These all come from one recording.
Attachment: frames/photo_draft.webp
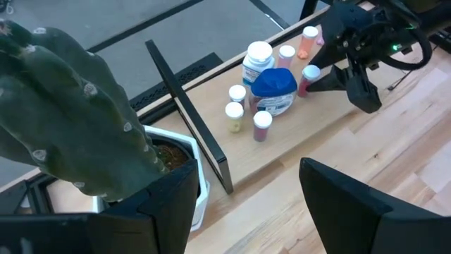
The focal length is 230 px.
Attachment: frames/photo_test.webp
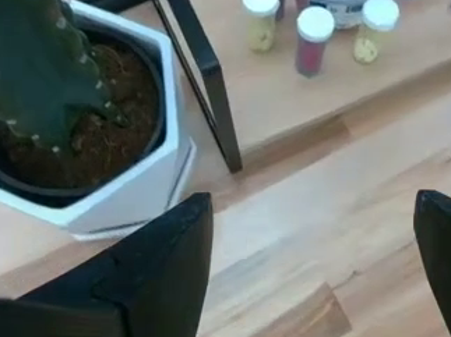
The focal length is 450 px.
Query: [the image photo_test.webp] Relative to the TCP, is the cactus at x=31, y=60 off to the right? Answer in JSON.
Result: {"value": false}
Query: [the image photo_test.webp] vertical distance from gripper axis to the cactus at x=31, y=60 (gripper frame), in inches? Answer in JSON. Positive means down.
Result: {"down_in": -0.9}
